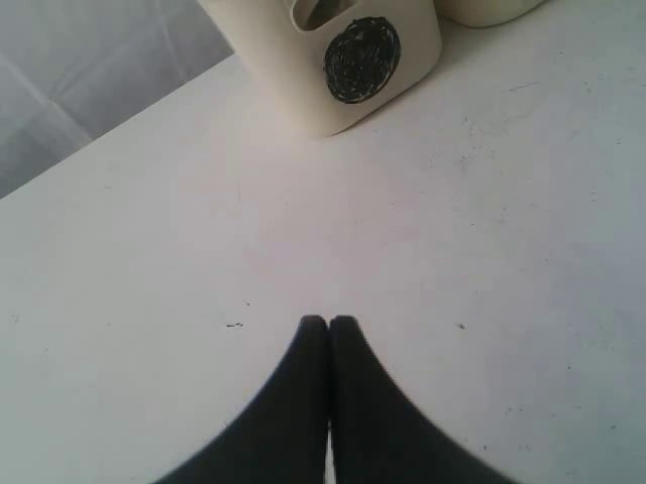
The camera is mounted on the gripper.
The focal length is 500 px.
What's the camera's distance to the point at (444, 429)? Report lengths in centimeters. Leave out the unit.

23.0

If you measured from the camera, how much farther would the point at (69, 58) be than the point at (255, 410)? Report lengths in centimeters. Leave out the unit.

59.3

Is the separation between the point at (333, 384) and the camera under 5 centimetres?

no

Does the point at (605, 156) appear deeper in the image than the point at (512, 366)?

yes

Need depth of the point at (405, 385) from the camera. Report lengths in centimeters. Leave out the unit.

25.3

